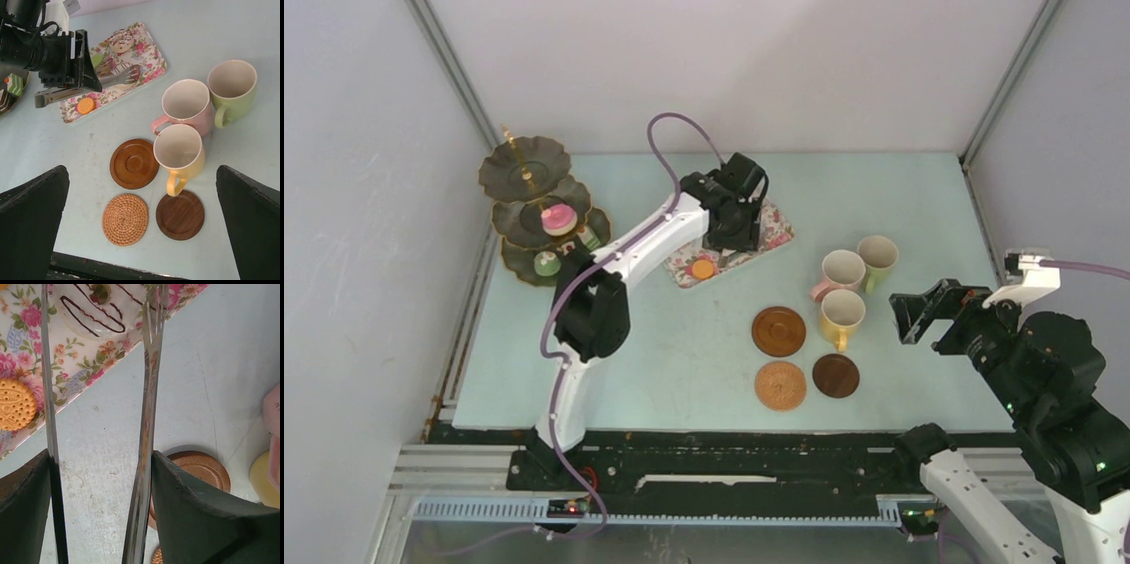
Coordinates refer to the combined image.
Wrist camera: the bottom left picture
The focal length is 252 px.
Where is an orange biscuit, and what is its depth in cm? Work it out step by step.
Location: (8, 403)
Endpoints: (3, 429), (12, 379)
Span in pixels = √((12 - 3)² + (429 - 379)²) = 51 px
Actual span ≈ 4.7 cm
Depth = focal length × actual span / span in pixels = 252 × 4.7 / 51 = 23.2 cm
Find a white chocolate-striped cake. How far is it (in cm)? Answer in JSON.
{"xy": [91, 313], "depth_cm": 18.4}
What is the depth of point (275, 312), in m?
0.232
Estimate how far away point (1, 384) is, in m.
0.212
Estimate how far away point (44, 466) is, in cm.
12.0
